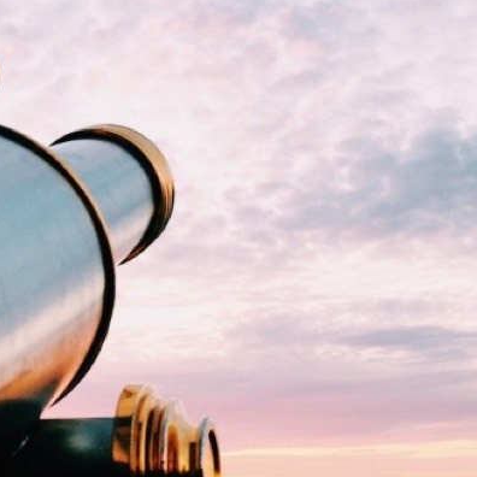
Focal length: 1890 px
**depth check: the spot at pixel <141, 452> beyond the brass ring on telescope near <149, 169>? Write 1 for yes and 0 for no.**
0

**So how far is the brass ring on telescope near <149, 169> from the spot at pixel <84, 473>? Answer in a sentence.**
The brass ring on telescope near <149, 169> and the spot at pixel <84, 473> sit about 327 mm from each other.

**Estimate how far from the lens the spot at pixel <84, 473> is. Answer in a sentence.**
From the viewpoint of this photo, the spot at pixel <84, 473> is 986 mm away.

